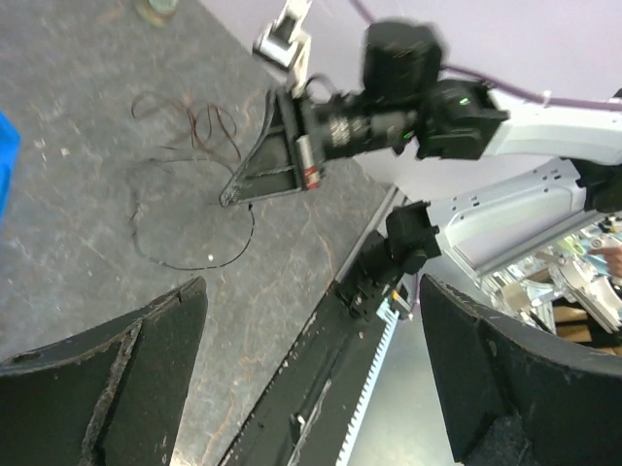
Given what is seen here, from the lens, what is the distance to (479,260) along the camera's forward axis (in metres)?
0.891

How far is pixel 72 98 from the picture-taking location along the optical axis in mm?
474

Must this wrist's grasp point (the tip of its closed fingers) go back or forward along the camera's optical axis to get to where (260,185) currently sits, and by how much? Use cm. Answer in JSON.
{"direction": "forward", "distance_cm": 22.8}

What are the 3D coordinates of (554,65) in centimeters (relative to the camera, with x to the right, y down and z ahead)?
(41.3, -29.4, 65.6)

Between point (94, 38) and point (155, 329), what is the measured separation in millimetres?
619

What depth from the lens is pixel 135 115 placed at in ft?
1.718

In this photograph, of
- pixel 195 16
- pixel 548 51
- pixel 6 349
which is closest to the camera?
pixel 6 349

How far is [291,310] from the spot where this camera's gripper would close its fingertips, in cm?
37.1

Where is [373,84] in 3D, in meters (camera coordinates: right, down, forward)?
(0.052, -0.136, 0.346)

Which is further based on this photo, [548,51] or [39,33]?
[548,51]

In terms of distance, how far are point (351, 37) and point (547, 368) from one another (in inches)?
32.01

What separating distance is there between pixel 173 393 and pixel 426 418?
1.738 feet

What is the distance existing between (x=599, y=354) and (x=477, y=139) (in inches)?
13.17

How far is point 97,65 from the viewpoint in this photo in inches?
20.83

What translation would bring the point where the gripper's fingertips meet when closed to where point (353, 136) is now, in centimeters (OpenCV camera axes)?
(3.8, -11.5, 22.4)

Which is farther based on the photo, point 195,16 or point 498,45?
point 195,16

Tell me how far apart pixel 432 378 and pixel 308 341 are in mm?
243

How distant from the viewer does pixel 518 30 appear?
0.652 meters

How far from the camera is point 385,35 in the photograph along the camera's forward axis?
32.2cm

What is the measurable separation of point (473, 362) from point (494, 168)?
2.543 ft

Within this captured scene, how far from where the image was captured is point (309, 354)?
1.598 feet

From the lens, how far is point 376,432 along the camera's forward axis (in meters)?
0.485

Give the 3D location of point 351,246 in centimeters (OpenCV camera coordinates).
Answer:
(5.9, 2.1, 66.4)

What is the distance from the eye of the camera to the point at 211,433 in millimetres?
367

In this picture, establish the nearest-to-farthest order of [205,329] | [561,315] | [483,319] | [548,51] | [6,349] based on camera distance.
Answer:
[483,319] → [6,349] → [205,329] → [548,51] → [561,315]

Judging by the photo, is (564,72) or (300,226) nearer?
(300,226)

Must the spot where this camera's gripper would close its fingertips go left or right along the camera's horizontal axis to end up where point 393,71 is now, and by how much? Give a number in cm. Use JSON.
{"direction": "right", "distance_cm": 6.8}
